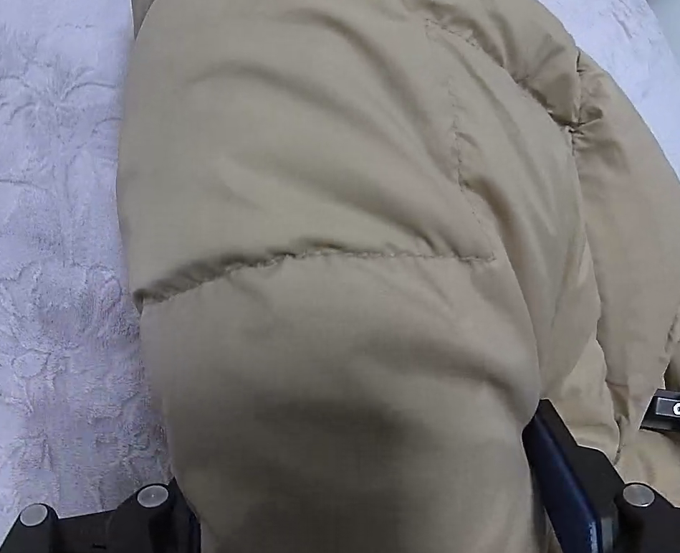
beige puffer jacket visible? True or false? True
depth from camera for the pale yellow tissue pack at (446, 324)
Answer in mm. Not visible
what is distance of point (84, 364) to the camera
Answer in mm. 167
